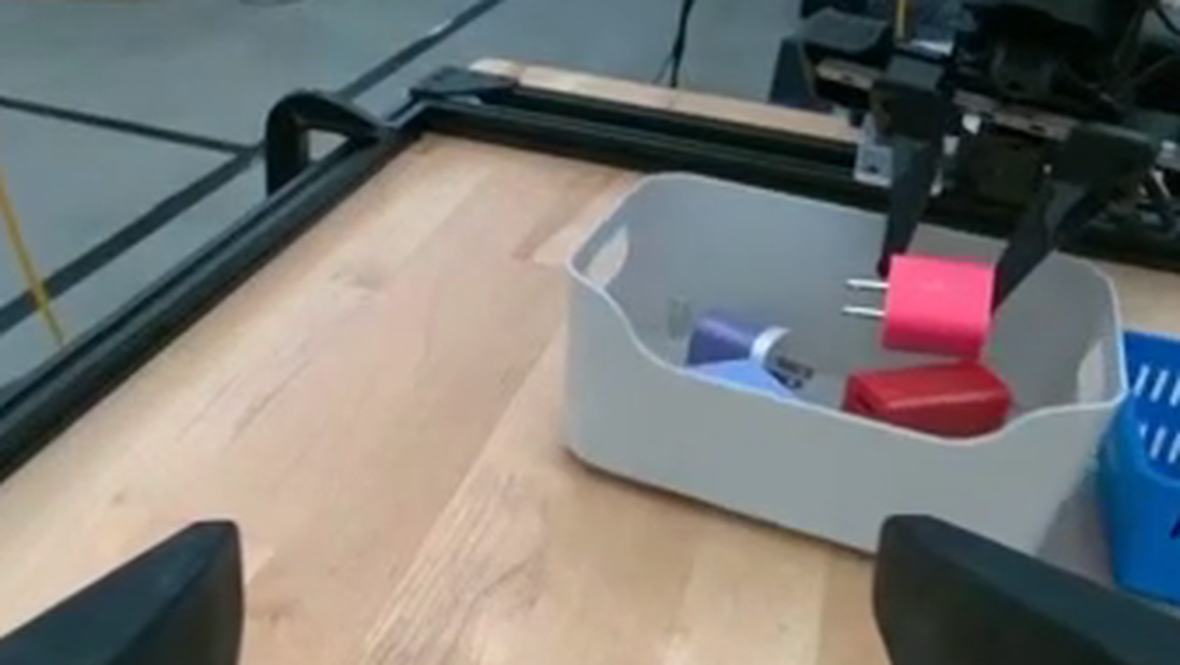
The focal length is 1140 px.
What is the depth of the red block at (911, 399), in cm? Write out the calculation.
Physical size ≈ 6.0 cm
Opposite edges: (845, 399), (1010, 399)
Size in the image = 1010 - 845 = 165 px
Distance from the camera = focal length * physical size / size in the image = 1140 * 6.0 / 165 = 41.5 cm
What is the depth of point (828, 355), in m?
0.51
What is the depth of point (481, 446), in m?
0.47
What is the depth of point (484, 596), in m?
0.39
